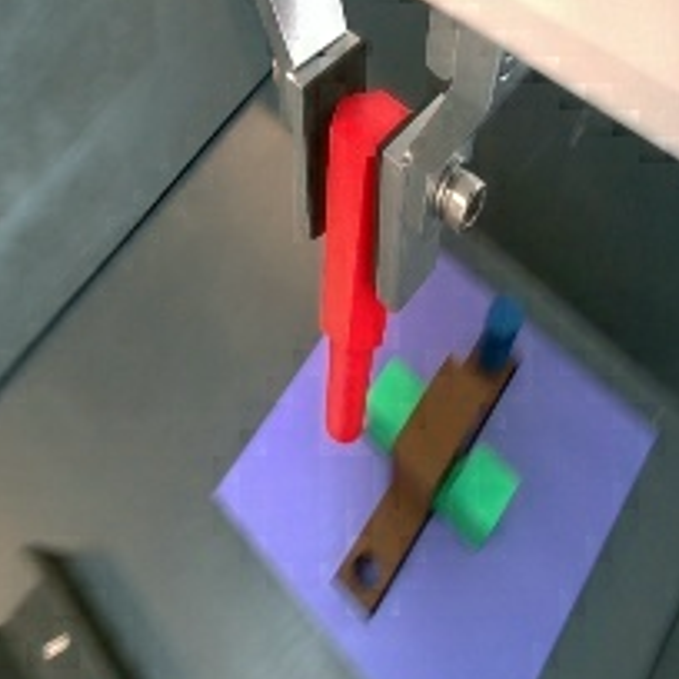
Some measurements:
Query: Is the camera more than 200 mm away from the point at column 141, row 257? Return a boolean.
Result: true
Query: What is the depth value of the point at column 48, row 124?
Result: 49.1 cm
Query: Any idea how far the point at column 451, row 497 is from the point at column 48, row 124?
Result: 44.7 cm
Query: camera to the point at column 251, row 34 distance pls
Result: 57.3 cm
